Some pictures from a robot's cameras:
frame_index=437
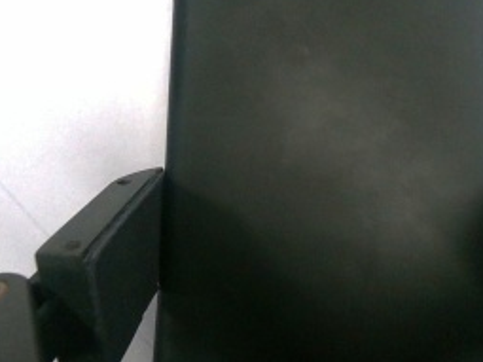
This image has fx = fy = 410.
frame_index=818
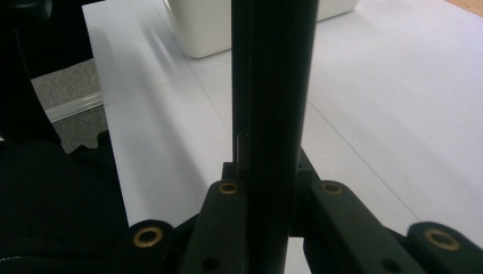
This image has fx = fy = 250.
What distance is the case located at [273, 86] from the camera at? roughly 5.5 cm
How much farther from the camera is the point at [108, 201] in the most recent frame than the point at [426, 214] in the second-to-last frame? 17.1 cm
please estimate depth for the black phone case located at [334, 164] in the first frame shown roughly 8.0 cm
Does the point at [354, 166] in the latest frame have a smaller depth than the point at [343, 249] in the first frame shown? nope
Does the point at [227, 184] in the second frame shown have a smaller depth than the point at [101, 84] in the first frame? yep
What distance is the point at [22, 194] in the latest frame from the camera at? roughly 21.1 cm
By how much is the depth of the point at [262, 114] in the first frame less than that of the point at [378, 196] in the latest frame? 11.6 cm
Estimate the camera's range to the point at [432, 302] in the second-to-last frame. roughly 7.6 cm
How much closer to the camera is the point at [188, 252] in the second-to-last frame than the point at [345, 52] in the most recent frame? 22.7 cm
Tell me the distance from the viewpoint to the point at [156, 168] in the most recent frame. roughly 22.4 cm
